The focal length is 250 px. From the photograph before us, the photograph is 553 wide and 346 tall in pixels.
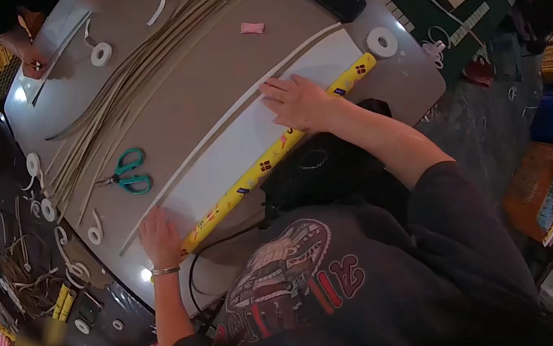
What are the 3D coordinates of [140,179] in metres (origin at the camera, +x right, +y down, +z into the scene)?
(-0.291, 0.013, 0.480)

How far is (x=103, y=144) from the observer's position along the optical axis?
0.471 metres

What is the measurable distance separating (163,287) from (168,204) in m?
0.177

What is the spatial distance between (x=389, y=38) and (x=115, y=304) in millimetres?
1009

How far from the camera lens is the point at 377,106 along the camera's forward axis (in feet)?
1.482

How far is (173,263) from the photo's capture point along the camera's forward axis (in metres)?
0.475

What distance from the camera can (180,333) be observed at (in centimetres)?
35.4

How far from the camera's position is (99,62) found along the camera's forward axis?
420 mm

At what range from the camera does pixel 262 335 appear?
210mm

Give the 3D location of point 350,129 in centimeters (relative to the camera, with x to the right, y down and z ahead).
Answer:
(11.1, -6.5, 36.1)

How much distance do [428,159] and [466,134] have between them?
1.306 m

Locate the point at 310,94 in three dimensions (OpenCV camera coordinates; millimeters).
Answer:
(54, -125, 382)

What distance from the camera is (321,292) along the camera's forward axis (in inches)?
8.21

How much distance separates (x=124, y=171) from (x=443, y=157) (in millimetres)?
593

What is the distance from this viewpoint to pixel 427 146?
0.293m

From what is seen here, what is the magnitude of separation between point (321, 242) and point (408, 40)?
1.562ft

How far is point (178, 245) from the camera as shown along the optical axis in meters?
0.485

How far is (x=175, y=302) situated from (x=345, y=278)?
1.193 ft
